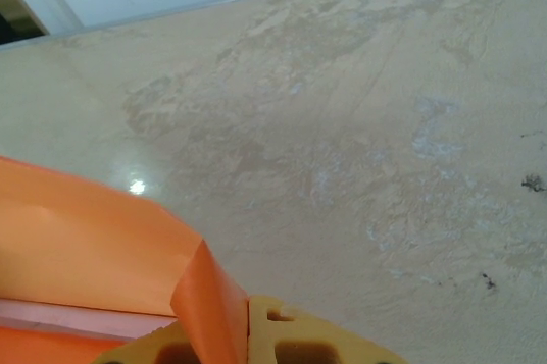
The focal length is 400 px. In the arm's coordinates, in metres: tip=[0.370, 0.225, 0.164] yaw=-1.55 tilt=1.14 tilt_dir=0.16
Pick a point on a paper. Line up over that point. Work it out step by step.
Paper: pixel (47, 226)
Spot straight below the gripper: (251, 317)
Error right in the image ≈ -0.051 m
Error up in the image ≈ 0.023 m
Image right, in the arm's axes = (cos(yaw), sin(yaw)) = (cos(-1.55), sin(-1.55)) = (0.021, -1.000)
Image up, in the arm's axes = (-sin(yaw), cos(yaw)) = (1.000, 0.021)
Move = error right * image right + error up * image up = -0.051 * (0.021, -1.000) + 0.023 * (1.000, 0.021) = (0.022, 0.051) m
Goal = tip + move = (0.370, 0.225) + (0.022, 0.051) = (0.392, 0.276) m
Length of the move = sqrt(0.022^2 + 0.051^2) = 0.056 m
Already lined up (within 0.02 m)? 0.056 >= 0.02, so no
